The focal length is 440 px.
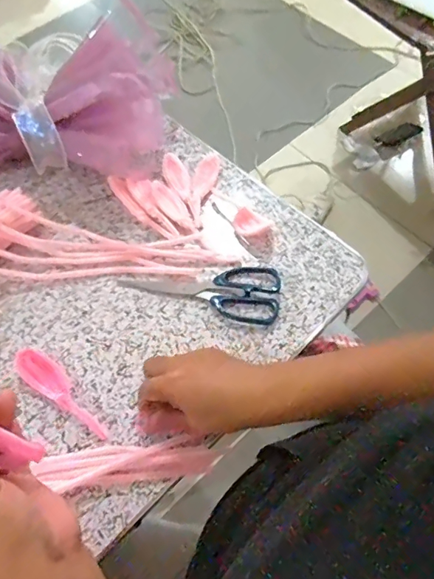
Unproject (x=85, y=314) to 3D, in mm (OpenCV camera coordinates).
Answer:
(-149, 28, 493)

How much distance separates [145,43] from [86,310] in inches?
61.56

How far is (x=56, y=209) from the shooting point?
56.6 centimetres

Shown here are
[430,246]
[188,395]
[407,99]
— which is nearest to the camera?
[188,395]

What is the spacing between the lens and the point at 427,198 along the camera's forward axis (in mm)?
1391

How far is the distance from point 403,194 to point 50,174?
3.832ft

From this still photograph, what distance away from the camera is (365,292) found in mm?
1217

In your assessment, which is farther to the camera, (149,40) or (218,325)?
(149,40)

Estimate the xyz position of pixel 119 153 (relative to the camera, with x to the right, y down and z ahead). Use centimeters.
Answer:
(-12.0, -16.9, 54.2)

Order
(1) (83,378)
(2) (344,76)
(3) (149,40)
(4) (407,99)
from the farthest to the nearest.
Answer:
(2) (344,76) → (3) (149,40) → (4) (407,99) → (1) (83,378)

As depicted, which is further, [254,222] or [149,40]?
[149,40]

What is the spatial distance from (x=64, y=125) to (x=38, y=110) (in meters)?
0.051

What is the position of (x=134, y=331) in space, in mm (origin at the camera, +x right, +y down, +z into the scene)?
(-91, 46, 484)

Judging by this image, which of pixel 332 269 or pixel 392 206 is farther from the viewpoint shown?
pixel 392 206

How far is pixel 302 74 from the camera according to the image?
6.284ft

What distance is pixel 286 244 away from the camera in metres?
0.533

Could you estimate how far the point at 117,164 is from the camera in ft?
1.801

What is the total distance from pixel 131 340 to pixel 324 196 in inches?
41.36

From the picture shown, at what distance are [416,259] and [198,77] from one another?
106.1 centimetres

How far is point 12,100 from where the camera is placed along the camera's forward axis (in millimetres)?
518

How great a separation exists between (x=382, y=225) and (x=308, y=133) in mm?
419

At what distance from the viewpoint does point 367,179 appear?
1424mm

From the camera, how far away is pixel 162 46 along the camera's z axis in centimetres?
173.9
